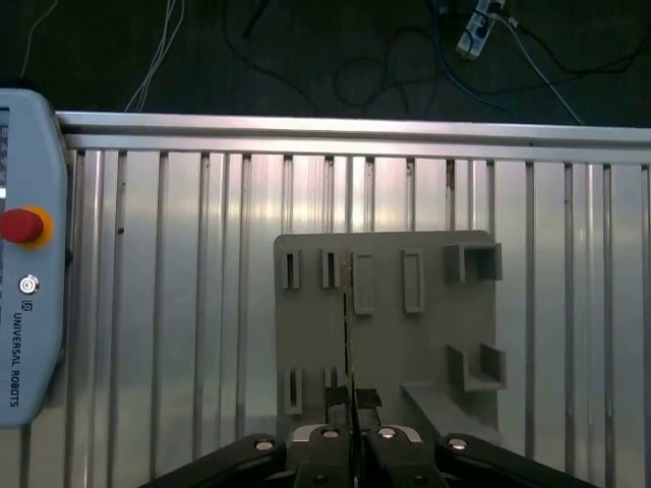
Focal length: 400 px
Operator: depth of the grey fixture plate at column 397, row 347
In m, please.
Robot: around 0.377 metres
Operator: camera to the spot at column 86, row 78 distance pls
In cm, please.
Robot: around 122.6 centimetres
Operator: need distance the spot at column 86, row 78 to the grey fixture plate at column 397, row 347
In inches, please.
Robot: around 51.9 inches
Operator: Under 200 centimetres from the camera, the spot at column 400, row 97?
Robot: yes
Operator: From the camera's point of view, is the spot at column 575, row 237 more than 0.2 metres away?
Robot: yes
